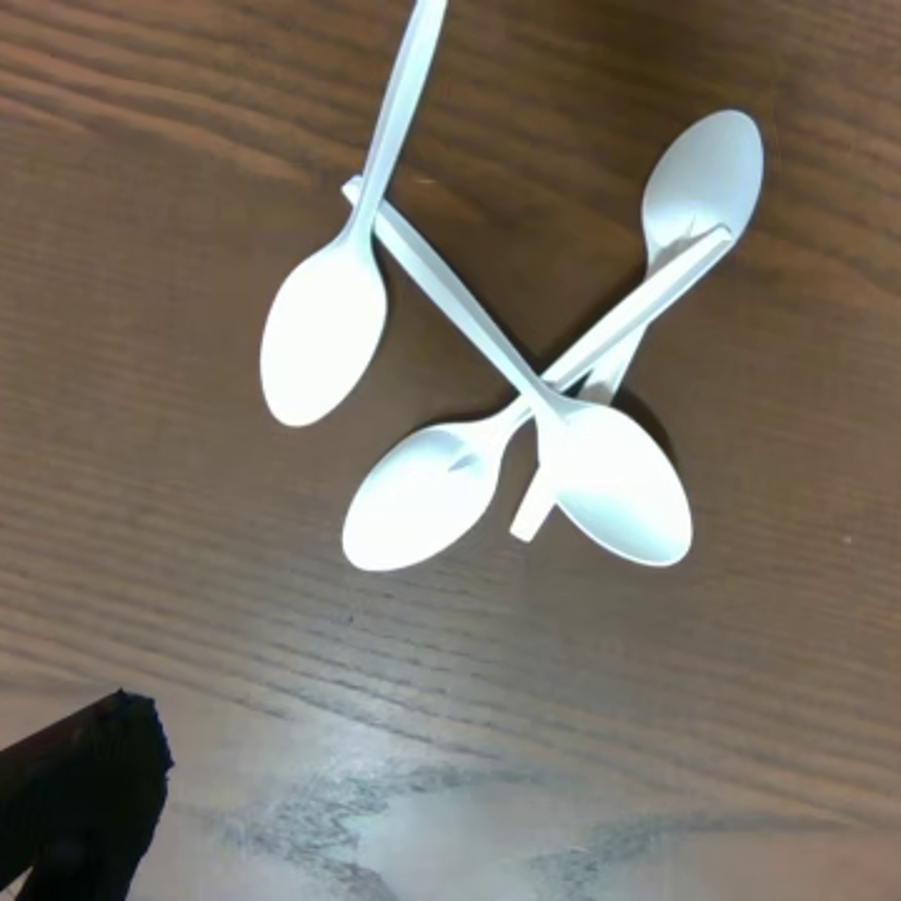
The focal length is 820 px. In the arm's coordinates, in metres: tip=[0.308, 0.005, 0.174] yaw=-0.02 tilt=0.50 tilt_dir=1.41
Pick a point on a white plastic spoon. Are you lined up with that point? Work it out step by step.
White plastic spoon: pixel (426, 489)
Going straight down, the gripper lands at: (489, 571)
Error right in the image ≈ -0.022 m
Error up in the image ≈ 0.028 m
Image right, in the arm's axes = (cos(yaw), sin(yaw)) = (cos(-0.02), sin(-0.02)) = (1.000, -0.020)
Image up, in the arm's axes = (-sin(yaw), cos(yaw)) = (0.020, 1.000)
Move = error right × image right + error up × image up = -0.022 × (1.000, -0.020) + 0.028 × (0.020, 1.000) = (-0.021, 0.028) m
Goal = tip + move = (0.308, 0.005) + (-0.021, 0.028) = (0.287, 0.033) m
Distance to move = √((-0.021)² + 0.028²) = 0.035 m
Lined up (within 0.02 m)? 0.035 ≥ 0.02, so no
